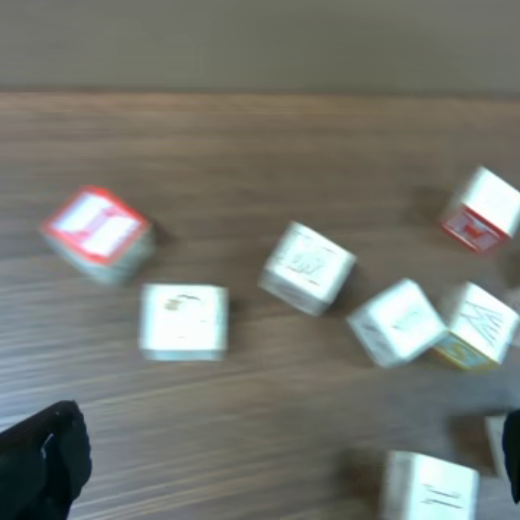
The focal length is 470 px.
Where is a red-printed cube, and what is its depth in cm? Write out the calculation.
Pixel: (98, 233)
Endpoints: (68, 202), (135, 269)
Span in the image = sqrt((135 - 68)^2 + (269 - 202)^2) = 95 px
Physical span: about 4.5 cm
Distance = focal length * physical span / span in the image = 470 * 4.5 / 95 = 22.3 cm
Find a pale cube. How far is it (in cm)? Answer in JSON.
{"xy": [184, 321], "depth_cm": 21.3}
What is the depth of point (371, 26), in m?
0.268
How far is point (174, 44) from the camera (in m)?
0.257
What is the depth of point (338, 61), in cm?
29.0
